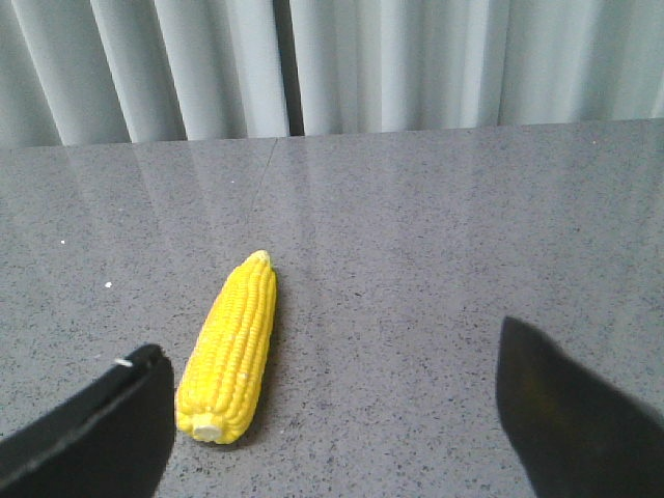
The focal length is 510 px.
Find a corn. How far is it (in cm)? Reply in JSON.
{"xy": [218, 393], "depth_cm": 30.7}
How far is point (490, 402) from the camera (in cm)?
34.0
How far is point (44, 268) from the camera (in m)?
0.506
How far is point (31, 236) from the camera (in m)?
0.562
